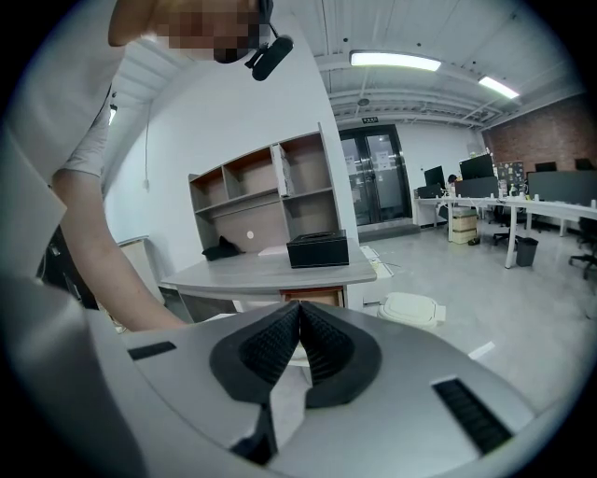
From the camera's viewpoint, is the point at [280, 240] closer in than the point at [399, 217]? yes
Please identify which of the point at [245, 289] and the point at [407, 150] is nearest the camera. the point at [245, 289]
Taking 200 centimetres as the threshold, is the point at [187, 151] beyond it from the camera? no
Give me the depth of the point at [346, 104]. 205.0 centimetres
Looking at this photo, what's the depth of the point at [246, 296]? 44.4 centimetres
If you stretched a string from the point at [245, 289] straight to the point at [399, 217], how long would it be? 382.5 centimetres
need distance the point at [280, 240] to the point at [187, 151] 104.0 centimetres
